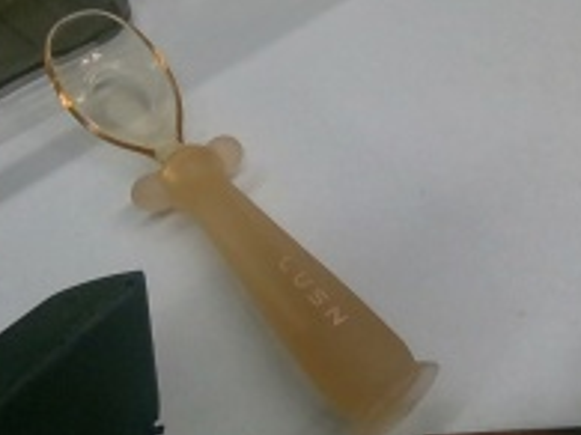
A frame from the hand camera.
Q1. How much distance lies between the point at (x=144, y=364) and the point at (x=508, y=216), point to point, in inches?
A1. 4.0in

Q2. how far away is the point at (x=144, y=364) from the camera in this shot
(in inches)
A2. 3.3in

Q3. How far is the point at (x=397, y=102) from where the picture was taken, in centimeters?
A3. 17.9cm

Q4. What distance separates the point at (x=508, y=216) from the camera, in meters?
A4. 0.153m

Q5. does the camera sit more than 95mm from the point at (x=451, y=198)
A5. yes

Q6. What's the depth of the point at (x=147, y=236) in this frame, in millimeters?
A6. 156mm

